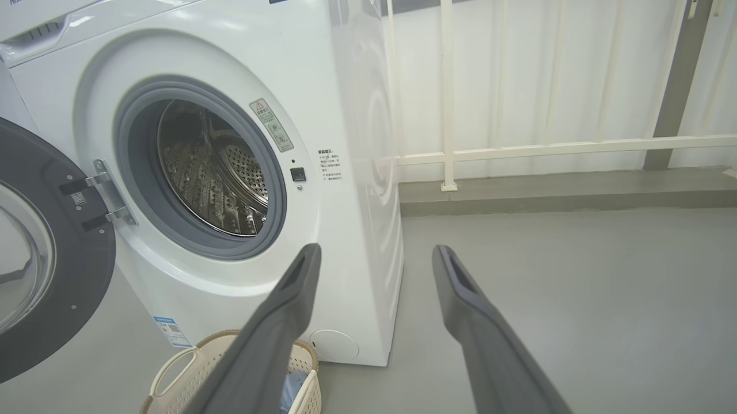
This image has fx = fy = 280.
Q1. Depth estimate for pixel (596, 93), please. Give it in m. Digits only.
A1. 0.984

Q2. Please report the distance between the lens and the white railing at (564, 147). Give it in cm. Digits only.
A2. 105.4

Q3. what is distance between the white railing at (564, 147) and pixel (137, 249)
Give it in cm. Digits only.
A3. 134.2

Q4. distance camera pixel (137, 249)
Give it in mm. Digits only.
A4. 576

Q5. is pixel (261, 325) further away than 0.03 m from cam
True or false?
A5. true

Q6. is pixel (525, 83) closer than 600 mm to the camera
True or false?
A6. false

